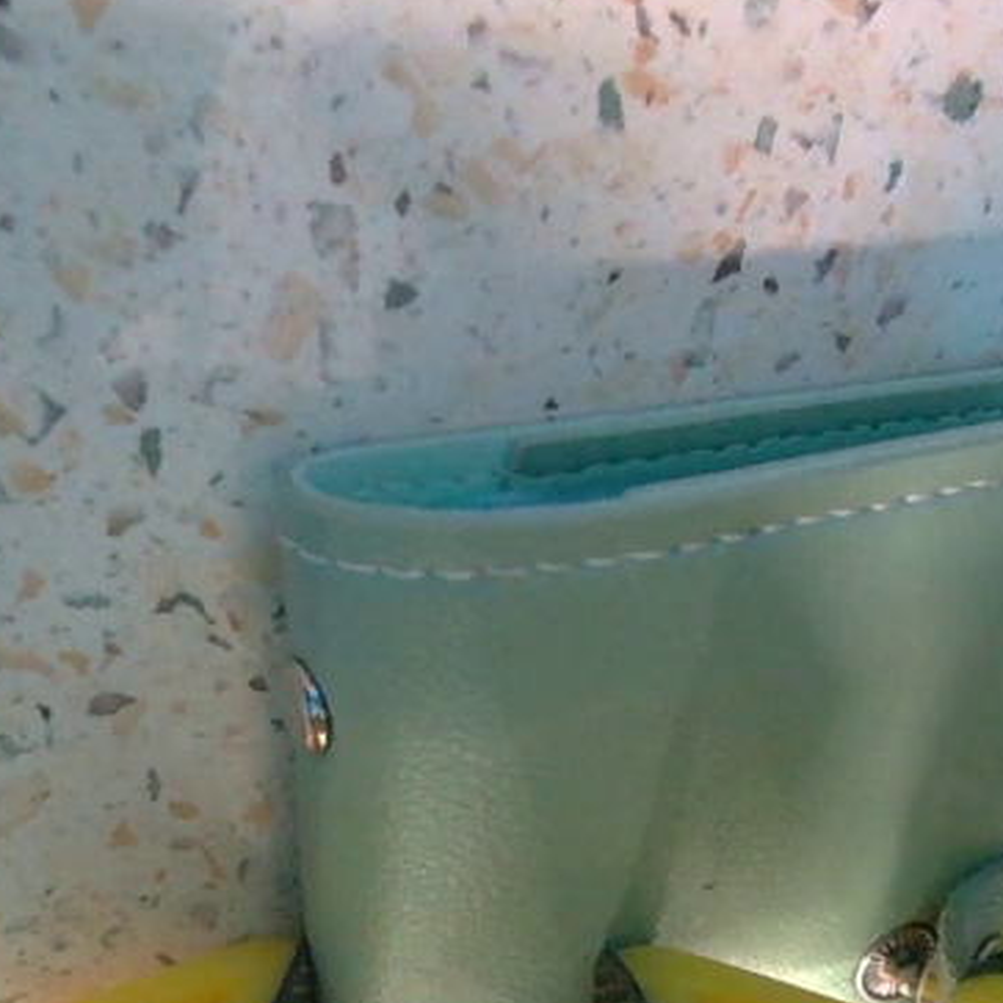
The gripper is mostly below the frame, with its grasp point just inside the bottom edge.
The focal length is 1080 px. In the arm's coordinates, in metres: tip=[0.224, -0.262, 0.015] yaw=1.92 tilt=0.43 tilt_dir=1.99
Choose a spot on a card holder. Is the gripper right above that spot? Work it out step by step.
Card holder: at (750, 689)
Spot straight below the gripper: (461, 995)
Gap right in the picture: about 0.017 m
Gap up in the picture: about 0.032 m
Picture right, in the arm's axes = (cos(yaw), sin(yaw)) = (cos(1.92), sin(1.92)) = (-0.342, 0.940)
Picture up, in the arm's axes = (-sin(yaw), cos(yaw)) = (-0.940, -0.342)
Move = gap right * picture right + gap up * picture up = 0.017 * (-0.342, 0.940) + 0.032 * (-0.940, -0.342) = (-0.036, 0.005) m
Target = tip + move = (0.224, -0.262) + (-0.036, 0.005) = (0.188, -0.257) m
Length of the move = sqrt((-0.036)^2 + 0.005^2) = 0.036 m
Lined up (within 0.02 m)? 0.036 >= 0.02, so no
